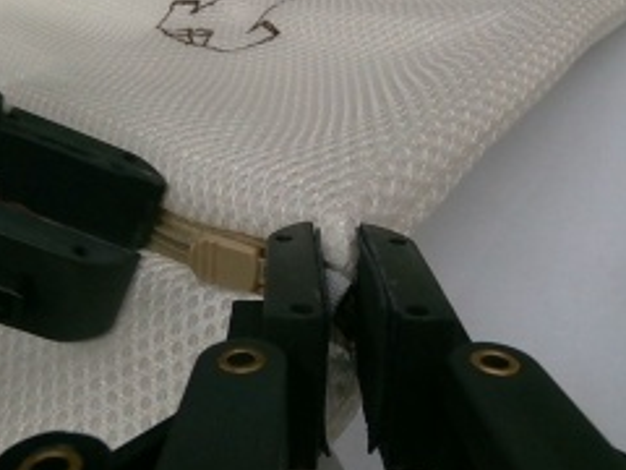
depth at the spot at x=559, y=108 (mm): 201
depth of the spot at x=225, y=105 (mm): 171
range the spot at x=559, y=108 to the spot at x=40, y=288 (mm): 179
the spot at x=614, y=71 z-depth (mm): 212
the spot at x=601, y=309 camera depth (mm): 155
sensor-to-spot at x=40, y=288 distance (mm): 85
